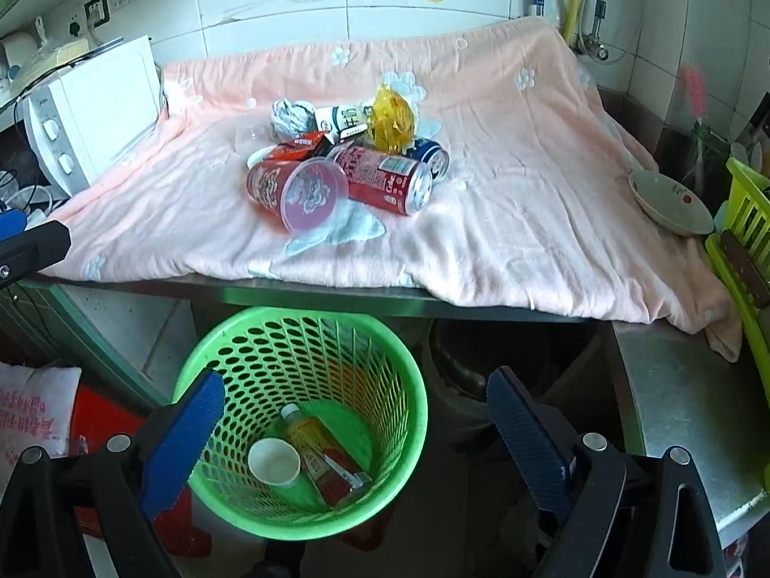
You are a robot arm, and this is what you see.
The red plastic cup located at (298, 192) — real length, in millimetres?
113
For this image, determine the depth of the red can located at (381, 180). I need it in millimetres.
377
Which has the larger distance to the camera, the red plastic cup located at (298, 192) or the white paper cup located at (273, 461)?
white paper cup
